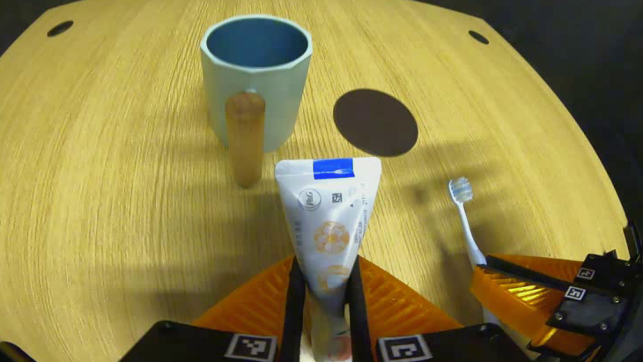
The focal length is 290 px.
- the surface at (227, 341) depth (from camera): 2.9 in.
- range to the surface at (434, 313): 3.8 in.
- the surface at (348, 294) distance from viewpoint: 4.9 in.
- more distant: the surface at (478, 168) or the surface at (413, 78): The surface at (413, 78).
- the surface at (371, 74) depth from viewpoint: 13.8 in.
